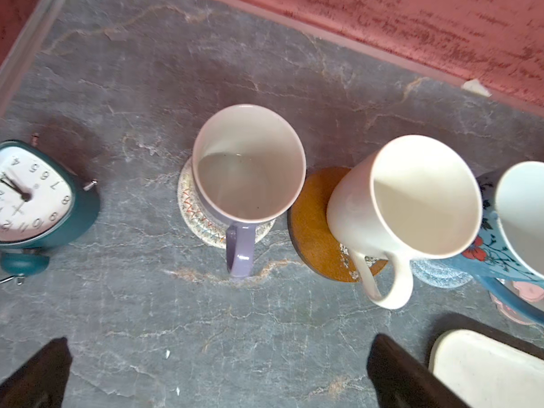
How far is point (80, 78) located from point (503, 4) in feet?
1.472

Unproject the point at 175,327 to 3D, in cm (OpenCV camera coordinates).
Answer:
(-8.9, 10.5, 27.4)

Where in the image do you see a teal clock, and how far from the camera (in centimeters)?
(24,196), 21.5 centimeters

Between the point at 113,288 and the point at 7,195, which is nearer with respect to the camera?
the point at 7,195

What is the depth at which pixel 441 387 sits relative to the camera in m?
0.082

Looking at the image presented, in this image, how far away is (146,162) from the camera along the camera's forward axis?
0.295 meters

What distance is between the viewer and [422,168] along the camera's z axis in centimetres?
25.9

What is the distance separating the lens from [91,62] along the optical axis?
0.299 m

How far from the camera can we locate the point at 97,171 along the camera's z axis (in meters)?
0.279

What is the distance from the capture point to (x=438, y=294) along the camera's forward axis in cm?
35.0

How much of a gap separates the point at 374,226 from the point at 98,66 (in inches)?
12.28

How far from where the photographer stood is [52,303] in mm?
248

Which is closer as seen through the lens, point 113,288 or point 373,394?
point 113,288

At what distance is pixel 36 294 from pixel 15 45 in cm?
29.7

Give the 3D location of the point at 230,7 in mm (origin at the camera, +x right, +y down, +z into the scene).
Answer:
(-53, -230, 360)

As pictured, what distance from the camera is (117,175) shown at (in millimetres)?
284

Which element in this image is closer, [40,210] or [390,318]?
[40,210]

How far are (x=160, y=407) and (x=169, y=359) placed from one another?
0.114 feet

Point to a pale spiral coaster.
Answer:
(201, 220)
